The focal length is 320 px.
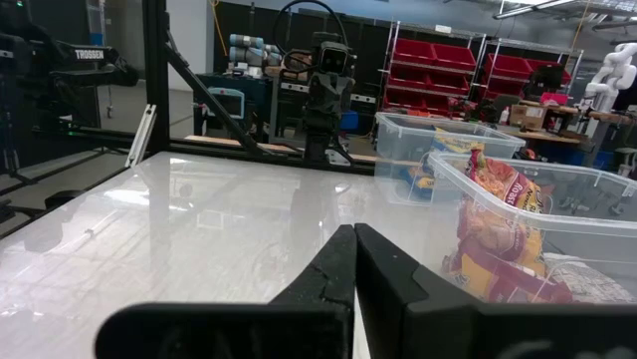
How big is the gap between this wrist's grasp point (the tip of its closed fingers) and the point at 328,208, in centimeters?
45.4

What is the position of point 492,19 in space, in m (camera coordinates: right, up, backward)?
(2.161, 2.032, -4.008)

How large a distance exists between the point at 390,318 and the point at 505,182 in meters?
0.36

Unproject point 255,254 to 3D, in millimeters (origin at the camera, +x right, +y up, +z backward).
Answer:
(-81, -91, -404)

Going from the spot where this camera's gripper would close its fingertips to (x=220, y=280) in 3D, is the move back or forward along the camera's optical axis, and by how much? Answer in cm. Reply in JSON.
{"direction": "forward", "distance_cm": 24.0}

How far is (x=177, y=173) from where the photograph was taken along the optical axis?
2.060 ft

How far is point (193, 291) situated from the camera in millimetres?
327

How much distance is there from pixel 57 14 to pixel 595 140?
4.82 meters

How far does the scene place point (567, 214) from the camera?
0.43m

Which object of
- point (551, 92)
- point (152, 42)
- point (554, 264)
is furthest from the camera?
point (551, 92)

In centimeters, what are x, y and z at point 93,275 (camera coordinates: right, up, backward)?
(-23.4, -9.7, -33.0)

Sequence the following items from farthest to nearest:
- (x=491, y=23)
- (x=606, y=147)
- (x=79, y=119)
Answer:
(x=491, y=23), (x=606, y=147), (x=79, y=119)

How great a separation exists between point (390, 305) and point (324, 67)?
56.2cm

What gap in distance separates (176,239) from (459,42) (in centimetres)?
437.5

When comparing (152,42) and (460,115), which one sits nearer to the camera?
(152,42)

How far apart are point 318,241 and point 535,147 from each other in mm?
3500

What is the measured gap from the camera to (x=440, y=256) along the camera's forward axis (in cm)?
42.7

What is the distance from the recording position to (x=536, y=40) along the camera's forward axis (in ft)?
13.22

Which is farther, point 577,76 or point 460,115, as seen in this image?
point 577,76

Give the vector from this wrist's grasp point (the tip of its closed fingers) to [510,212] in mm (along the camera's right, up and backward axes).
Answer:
(136, -6, -137)

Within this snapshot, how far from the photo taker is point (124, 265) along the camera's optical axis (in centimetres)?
35.1

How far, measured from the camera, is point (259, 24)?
11.745 ft

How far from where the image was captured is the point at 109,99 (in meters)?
3.43

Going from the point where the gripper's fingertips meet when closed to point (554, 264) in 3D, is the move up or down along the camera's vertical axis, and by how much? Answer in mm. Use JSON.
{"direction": "down", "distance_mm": 52}

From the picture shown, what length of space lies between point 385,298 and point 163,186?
567mm

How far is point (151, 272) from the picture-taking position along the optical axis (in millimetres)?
347

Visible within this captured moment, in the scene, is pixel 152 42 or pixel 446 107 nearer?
pixel 152 42
